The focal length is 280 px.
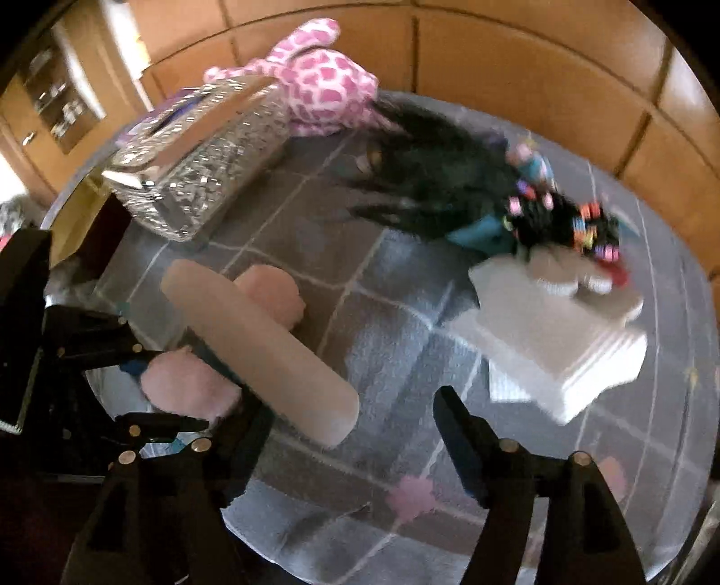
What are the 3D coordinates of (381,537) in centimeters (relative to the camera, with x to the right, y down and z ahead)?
(1.6, 13.2, 12.4)

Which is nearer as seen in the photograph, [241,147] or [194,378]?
[194,378]

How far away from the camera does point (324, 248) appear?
0.683ft

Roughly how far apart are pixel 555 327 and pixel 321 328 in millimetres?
138

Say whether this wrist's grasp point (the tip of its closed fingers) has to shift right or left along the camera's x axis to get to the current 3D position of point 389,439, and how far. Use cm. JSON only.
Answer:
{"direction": "right", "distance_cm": 2.0}

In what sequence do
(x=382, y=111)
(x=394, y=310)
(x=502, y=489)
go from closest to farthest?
(x=502, y=489) → (x=382, y=111) → (x=394, y=310)

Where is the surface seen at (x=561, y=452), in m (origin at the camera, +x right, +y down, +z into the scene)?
(0.144, 0.095, 0.134)

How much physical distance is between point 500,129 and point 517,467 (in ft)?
1.307

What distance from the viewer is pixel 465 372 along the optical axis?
6.47 inches

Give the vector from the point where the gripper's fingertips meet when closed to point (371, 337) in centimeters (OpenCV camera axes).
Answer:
(1.0, -2.2, 4.8)

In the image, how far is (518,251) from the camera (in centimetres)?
14.6

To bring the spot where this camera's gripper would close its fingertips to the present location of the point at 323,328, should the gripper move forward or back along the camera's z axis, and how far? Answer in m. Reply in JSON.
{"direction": "forward", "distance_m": 0.052}

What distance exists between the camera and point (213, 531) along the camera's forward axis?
42 mm

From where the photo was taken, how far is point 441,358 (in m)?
0.169

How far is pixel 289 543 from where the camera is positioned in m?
0.124

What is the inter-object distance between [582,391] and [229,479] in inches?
5.02

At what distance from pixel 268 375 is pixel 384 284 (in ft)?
0.366

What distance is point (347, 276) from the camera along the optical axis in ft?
0.644

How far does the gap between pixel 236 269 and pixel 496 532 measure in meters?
0.224

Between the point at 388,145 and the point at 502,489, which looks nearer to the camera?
the point at 502,489

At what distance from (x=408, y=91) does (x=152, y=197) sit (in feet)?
1.400

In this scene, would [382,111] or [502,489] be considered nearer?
[502,489]

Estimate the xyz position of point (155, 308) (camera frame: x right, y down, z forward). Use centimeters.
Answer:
(-17.3, -0.5, 19.7)

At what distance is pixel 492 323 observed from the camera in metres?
0.131

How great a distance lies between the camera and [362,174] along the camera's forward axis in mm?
244

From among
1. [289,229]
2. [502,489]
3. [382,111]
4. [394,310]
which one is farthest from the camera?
[289,229]

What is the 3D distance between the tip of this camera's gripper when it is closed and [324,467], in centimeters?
5.9
